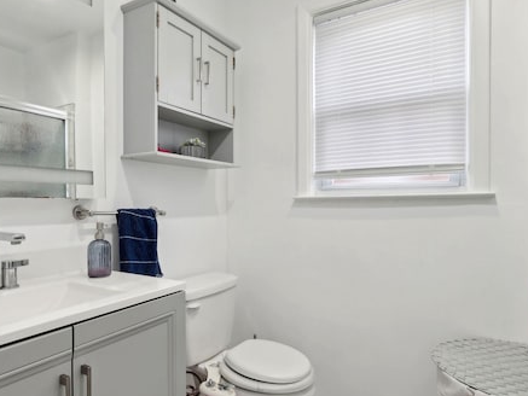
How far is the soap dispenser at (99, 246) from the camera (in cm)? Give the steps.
Opposite edges: (99, 222), (99, 277)
Real span ~ 21.4 cm
Span in the image = 277 - 222 = 55 px
Focal length ~ 360 px
Depth = focal length * real span / span in the image = 360 * 21.4 / 55 = 140.1 cm
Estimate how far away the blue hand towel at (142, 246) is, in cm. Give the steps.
Opposite edges: (137, 208), (141, 275)
Real span ~ 29.0 cm
Span in the image = sqrt((141 - 137)**2 + (275 - 208)**2) = 67 px
Depth = focal length * real span / span in the image = 360 * 29.0 / 67 = 155.8 cm
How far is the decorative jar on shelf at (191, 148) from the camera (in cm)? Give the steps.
Opposite edges: (179, 148), (207, 148)
Real span ~ 13.9 cm
Span in the image = 207 - 179 = 28 px
Depth = focal length * real span / span in the image = 360 * 13.9 / 28 = 178.7 cm
